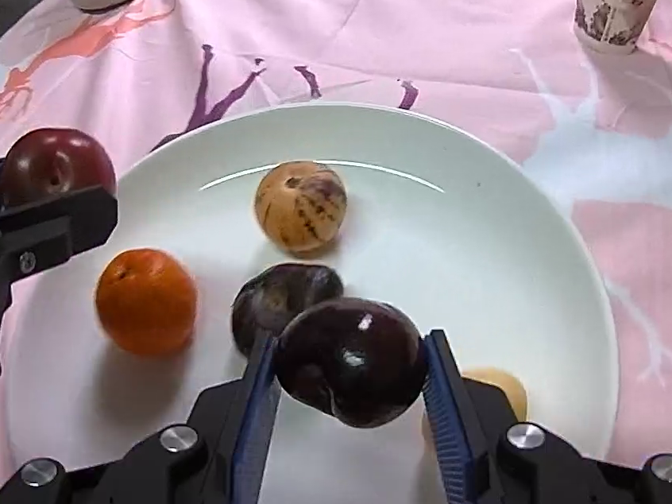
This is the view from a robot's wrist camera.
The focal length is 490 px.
the deep yellow fruit near 301,199 width, estimated ... 4 cm.
the big orange near 146,296 z distance from camera ... 18 cm.
gripper opening for the dark purple fruit near 349,357 ... 3 cm.
